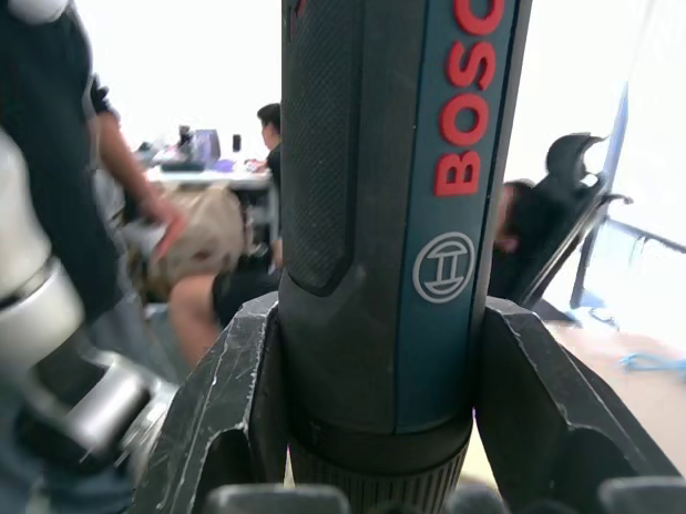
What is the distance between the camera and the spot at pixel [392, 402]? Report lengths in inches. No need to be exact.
Somewhere near 3 inches.

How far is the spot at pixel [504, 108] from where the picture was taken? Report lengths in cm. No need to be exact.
The spot at pixel [504, 108] sits about 6 centimetres away.

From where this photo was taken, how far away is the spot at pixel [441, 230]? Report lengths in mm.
Roughly 61 millimetres from the viewpoint.

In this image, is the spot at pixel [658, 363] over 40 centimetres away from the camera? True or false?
true

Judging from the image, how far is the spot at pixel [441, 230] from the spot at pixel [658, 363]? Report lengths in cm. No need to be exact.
I'd say 73 centimetres.

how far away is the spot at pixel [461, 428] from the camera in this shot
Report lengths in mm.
That's 81 millimetres.

